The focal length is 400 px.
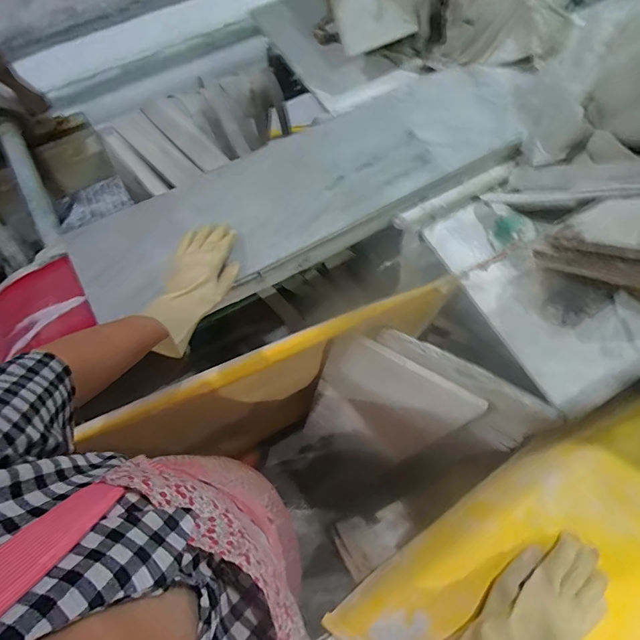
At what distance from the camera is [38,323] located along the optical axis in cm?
57.2

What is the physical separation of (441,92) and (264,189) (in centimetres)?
38.7

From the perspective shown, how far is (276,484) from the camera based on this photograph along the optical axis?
1220mm

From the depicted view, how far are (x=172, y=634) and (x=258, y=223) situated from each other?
0.54 meters

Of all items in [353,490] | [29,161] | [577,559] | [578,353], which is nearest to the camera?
[577,559]

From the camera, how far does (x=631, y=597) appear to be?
473 millimetres

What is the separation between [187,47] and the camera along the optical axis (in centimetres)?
183.8

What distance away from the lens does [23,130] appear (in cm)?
93.7

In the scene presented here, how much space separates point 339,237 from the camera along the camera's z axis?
26.28 inches

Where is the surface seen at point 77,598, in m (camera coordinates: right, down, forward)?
(-0.110, 0.127, 0.183)

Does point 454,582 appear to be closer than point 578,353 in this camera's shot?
Yes

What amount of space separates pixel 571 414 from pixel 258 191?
0.61m

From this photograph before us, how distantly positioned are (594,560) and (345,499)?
86.9cm

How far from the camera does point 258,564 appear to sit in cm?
25.7

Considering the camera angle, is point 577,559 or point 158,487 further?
point 577,559

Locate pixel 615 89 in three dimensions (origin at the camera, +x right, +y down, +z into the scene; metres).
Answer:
(0.467, -0.364, 0.632)

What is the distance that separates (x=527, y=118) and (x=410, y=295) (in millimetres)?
391

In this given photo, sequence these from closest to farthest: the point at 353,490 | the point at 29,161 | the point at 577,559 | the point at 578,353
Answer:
the point at 577,559
the point at 578,353
the point at 29,161
the point at 353,490

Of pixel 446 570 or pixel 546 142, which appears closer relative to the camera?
pixel 446 570

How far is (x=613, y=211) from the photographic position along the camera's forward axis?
53.5cm

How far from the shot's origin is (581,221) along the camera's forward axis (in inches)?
21.21

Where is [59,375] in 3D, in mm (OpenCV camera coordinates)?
(-231, 49, 354)

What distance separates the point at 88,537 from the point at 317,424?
36.65 inches
